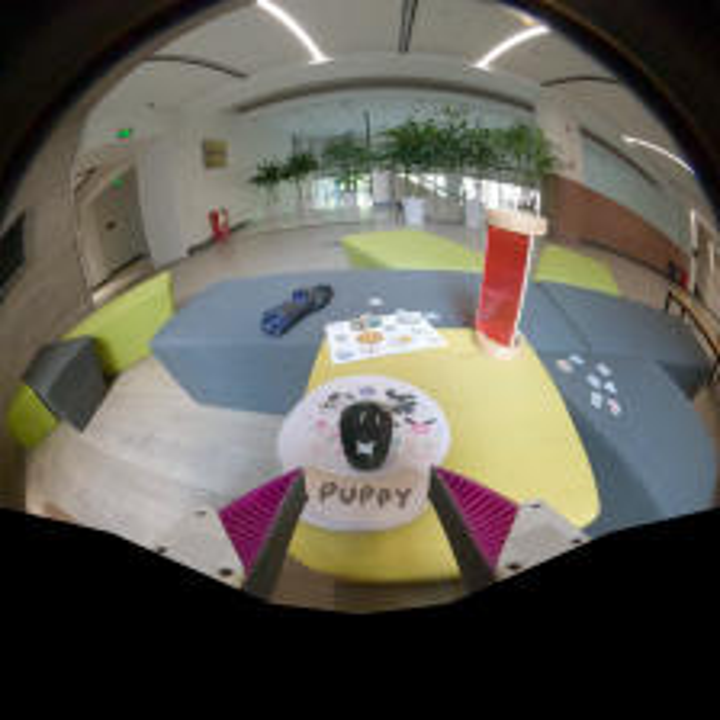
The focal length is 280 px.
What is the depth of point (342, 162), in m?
4.924
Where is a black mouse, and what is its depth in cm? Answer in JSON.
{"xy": [364, 425], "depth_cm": 31.2}
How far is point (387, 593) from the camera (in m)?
0.466
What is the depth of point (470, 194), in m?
3.944
